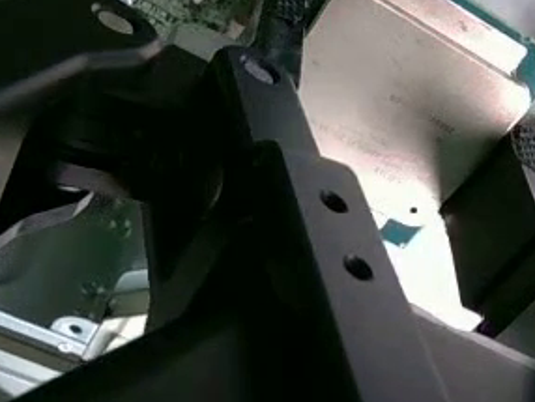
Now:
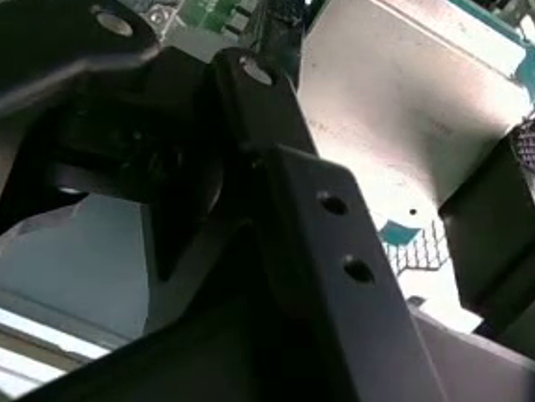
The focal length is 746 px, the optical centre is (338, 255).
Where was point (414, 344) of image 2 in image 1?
on the gripper
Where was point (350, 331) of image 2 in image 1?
on the gripper
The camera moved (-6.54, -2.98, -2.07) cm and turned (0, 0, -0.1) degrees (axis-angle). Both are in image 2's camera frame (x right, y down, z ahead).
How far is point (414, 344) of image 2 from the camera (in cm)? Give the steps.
In image 1: it moves with the camera, so can't triangulate
Depth by eye ≈ 7.9 cm
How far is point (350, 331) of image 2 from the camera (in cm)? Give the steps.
In image 1: it moves with the camera, so can't triangulate
Depth by eye ≈ 7.5 cm
